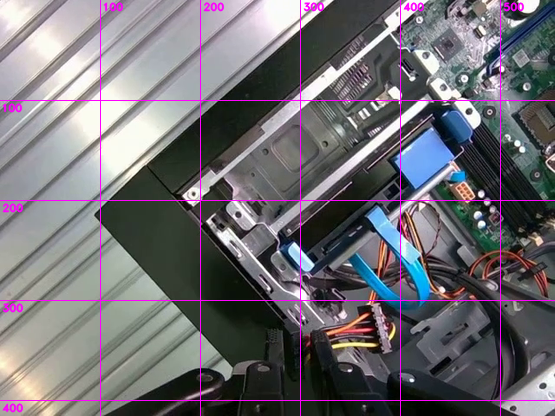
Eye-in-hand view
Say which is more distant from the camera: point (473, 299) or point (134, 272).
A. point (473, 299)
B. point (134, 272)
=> B. point (134, 272)
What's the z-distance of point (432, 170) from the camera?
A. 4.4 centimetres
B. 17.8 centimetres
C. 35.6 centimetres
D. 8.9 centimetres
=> B. 17.8 centimetres
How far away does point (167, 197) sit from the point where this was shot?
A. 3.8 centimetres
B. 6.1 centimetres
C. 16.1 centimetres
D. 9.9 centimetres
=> C. 16.1 centimetres
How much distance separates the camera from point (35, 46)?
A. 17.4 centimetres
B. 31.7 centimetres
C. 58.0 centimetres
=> B. 31.7 centimetres
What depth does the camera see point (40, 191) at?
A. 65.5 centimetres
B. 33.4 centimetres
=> B. 33.4 centimetres
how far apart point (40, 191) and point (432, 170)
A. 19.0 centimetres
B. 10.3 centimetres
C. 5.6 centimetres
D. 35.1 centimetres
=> D. 35.1 centimetres
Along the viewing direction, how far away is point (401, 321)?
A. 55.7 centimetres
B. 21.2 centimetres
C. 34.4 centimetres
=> C. 34.4 centimetres
